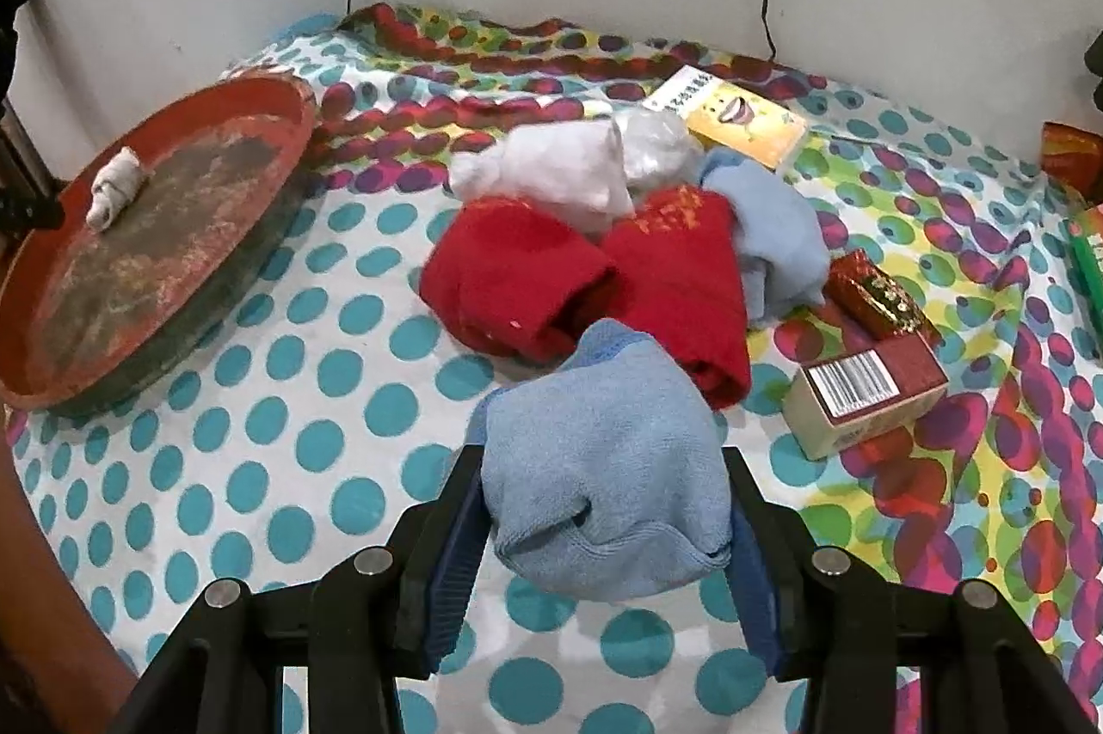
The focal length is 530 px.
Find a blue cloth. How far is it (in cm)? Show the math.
Location: (602, 467)
Edge pixels: (484, 495), (717, 433)
Apparent size = √((717 − 484)² + (495 − 433)²) = 241 px
Physical size ≈ 4.8 cm
Distance = focal length × physical size / apparent size = 530 × 4.8 / 241 = 10.6 cm
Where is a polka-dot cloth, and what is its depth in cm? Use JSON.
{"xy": [574, 727], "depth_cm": 13.6}
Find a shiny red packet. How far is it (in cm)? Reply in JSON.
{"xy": [865, 293], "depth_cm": 21.9}
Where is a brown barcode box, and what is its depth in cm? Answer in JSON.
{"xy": [841, 401], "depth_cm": 17.4}
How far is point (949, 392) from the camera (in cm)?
19.9
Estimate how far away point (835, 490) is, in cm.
18.2
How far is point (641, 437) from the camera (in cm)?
10.1
